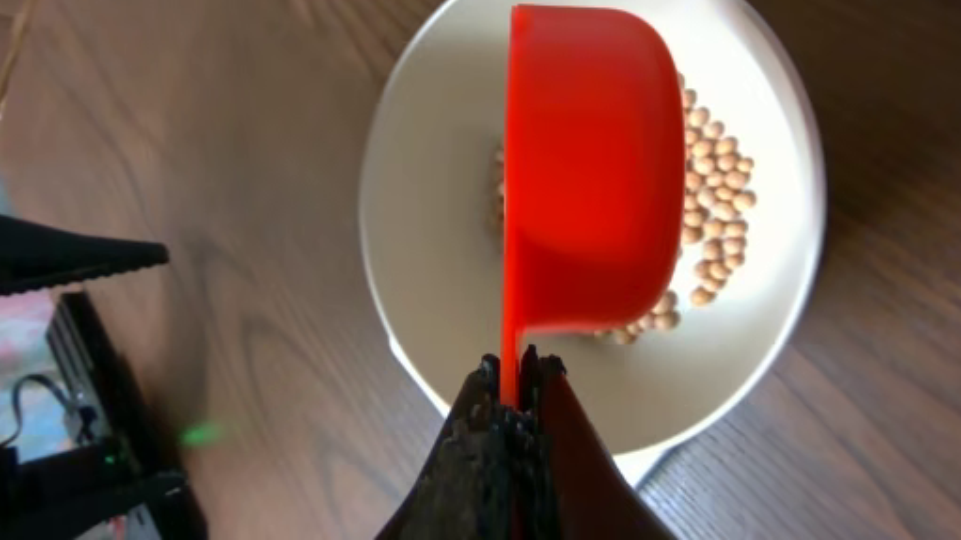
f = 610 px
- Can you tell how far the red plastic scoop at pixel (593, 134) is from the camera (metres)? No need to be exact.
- 0.09 metres
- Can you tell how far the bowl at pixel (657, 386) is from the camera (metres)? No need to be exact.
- 0.21 metres
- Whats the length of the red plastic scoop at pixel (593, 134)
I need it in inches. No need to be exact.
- 2 inches
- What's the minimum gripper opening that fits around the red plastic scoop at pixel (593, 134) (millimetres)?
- 28 millimetres
